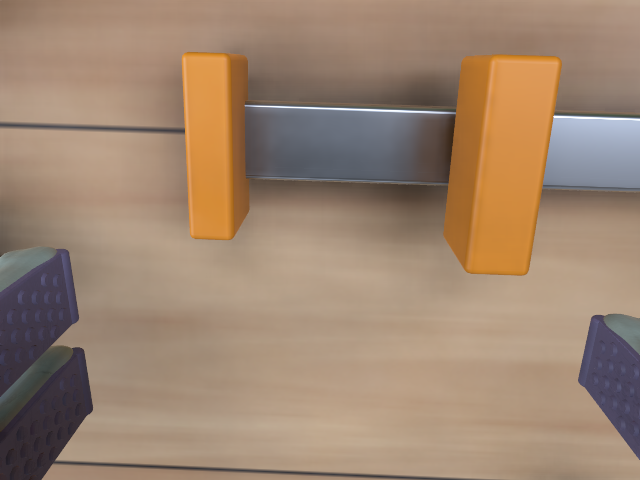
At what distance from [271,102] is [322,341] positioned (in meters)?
0.100

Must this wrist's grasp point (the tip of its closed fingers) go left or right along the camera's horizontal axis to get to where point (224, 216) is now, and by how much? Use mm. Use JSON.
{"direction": "left", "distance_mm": 31}

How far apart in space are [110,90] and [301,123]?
7.3 centimetres

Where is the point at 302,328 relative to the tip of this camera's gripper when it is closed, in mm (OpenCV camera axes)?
(-10, 12, 91)

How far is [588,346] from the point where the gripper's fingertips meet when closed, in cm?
6.0

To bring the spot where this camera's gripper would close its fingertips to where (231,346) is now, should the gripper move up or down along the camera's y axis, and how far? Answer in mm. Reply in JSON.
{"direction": "down", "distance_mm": 20}

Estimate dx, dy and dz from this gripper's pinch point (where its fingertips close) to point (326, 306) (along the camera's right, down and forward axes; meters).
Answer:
(0.000, 0.003, 0.087)

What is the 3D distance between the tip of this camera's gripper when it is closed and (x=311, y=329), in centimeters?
9.2

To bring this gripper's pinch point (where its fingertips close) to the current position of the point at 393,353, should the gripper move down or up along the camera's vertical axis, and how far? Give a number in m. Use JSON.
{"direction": "down", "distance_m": 0.023}

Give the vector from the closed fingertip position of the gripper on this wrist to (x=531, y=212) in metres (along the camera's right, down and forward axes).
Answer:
(0.053, -0.031, 0.013)

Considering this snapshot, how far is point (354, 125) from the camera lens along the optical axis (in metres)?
0.178

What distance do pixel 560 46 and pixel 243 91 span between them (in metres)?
0.109

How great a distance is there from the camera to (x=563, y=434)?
23.4 centimetres

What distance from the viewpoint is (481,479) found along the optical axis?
0.795 feet

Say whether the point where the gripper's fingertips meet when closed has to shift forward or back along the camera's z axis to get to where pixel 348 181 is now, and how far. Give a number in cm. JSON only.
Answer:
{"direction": "forward", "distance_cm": 5.4}

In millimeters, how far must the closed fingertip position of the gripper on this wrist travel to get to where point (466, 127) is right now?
72

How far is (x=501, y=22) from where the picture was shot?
184 millimetres

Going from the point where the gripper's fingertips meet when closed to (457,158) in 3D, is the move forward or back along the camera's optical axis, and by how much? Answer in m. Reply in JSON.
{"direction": "forward", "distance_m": 0.032}

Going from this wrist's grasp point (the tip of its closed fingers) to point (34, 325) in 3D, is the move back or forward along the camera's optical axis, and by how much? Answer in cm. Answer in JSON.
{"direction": "back", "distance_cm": 1.9}

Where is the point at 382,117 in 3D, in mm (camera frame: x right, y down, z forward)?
(20, -40, 177)
